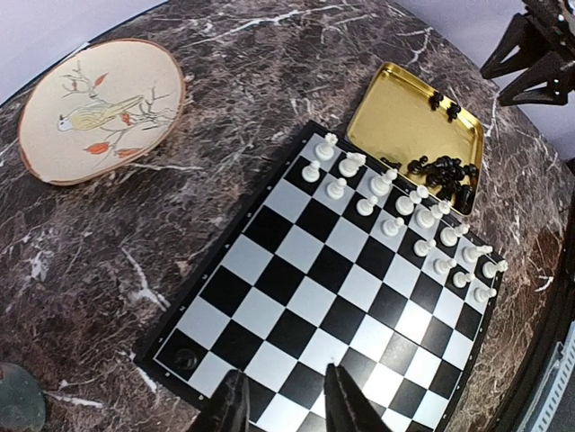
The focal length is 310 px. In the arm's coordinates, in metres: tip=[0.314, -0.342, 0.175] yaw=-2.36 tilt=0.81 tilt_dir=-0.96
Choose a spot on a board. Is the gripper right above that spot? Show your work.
Board: pixel (302, 288)
Going straight down, the gripper lands at: (253, 354)
Gap right in the picture ~ 0.040 m
Gap up in the picture ~ 0.053 m
Picture right, in the arm's axes = (cos(yaw), sin(yaw)) = (cos(-2.36), sin(-2.36)) = (-0.710, -0.704)
Picture up, in the arm's axes = (-sin(yaw), cos(yaw)) = (0.704, -0.710)
Move = gap right * picture right + gap up * picture up = 0.040 * (-0.710, -0.704) + 0.053 * (0.704, -0.710) = (0.009, -0.066) m
Target = tip + move = (0.314, -0.342) + (0.009, -0.066) = (0.323, -0.408) m
Distance to move = sqrt(0.009**2 + (-0.066)**2) = 0.067 m
Lined up (within 0.02 m)? 0.067 >= 0.02, so no
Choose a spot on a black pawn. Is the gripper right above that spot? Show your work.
Black pawn: pixel (454, 110)
Going straight down, the gripper lands at: (253, 354)
Gap right in the picture ~ 0.270 m
Gap up in the picture ~ 0.286 m
Picture right, in the arm's axes = (cos(yaw), sin(yaw)) = (cos(-2.36), sin(-2.36)) = (-0.710, -0.704)
Picture up, in the arm's axes = (-sin(yaw), cos(yaw)) = (0.704, -0.710)
Move = gap right * picture right + gap up * picture up = 0.270 * (-0.710, -0.704) + 0.286 * (0.704, -0.710) = (0.010, -0.393) m
Target = tip + move = (0.314, -0.342) + (0.010, -0.393) = (0.324, -0.735) m
Distance to move = sqrt(0.010**2 + (-0.393)**2) = 0.393 m
Lined up (within 0.02 m)? 0.393 >= 0.02, so no
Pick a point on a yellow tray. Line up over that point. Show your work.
Yellow tray: pixel (393, 125)
Going straight down, the gripper lands at: (253, 354)
Gap right in the picture ~ 0.166 m
Gap up in the picture ~ 0.245 m
Picture right, in the arm's axes = (cos(yaw), sin(yaw)) = (cos(-2.36), sin(-2.36)) = (-0.710, -0.704)
Picture up, in the arm's axes = (-sin(yaw), cos(yaw)) = (0.704, -0.710)
Move = gap right * picture right + gap up * picture up = 0.166 * (-0.710, -0.704) + 0.245 * (0.704, -0.710) = (0.055, -0.291) m
Target = tip + move = (0.314, -0.342) + (0.055, -0.291) = (0.369, -0.633) m
Distance to move = sqrt(0.055**2 + (-0.291)**2) = 0.296 m
Lined up to begin with (within 0.02 m)? 0.296 >= 0.02, so no
